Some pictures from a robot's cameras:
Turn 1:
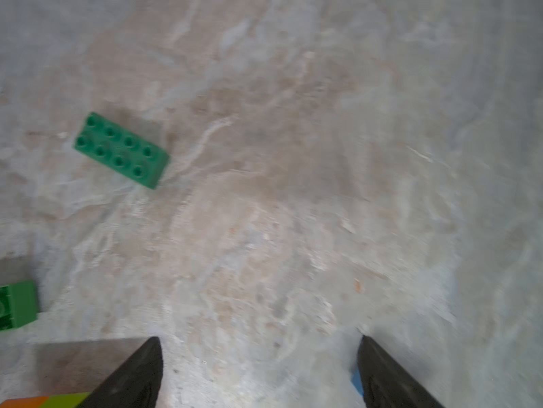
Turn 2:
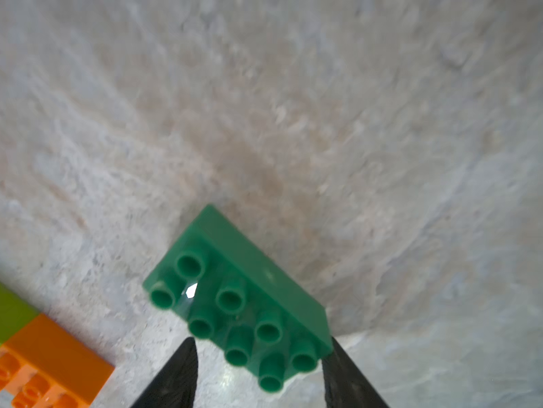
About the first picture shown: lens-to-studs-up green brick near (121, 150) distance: 0.178 metres
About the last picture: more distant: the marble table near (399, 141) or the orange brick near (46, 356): the orange brick
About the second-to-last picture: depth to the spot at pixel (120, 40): 0.209 metres
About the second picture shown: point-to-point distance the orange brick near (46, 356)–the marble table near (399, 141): 0.176 metres
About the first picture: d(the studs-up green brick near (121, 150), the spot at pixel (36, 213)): 0.097 metres
